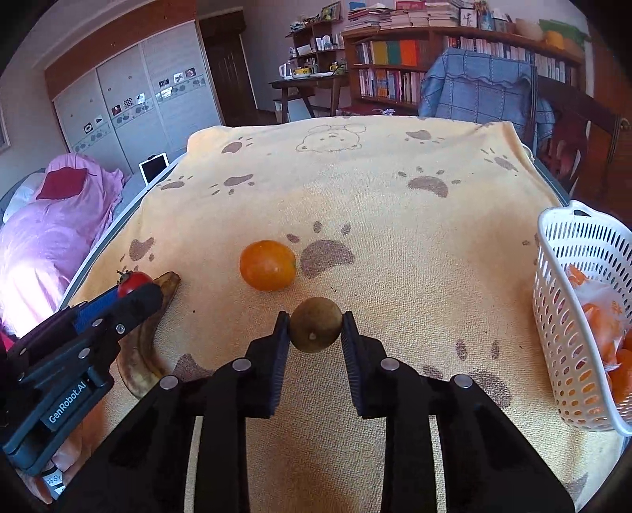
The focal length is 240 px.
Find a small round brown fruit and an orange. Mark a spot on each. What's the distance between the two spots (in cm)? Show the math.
Small round brown fruit: at (316, 324), depth: about 10.9 cm
Orange: at (267, 266), depth: about 16.6 cm
Gap in the image plane: about 4.1 cm
Depth gap = 16.6 - 10.9 = 5.7 cm
Total distance = sqrt(gap in the image plane^2 + depth gap^2) = sqrt(4.1^2 + 5.7^2) = 7.0 cm
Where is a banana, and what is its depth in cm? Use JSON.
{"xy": [146, 347], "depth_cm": 14.9}
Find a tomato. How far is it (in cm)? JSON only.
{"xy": [132, 282], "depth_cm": 12.0}
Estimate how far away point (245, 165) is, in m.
0.338
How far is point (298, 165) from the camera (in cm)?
30.7
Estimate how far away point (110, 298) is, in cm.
11.9
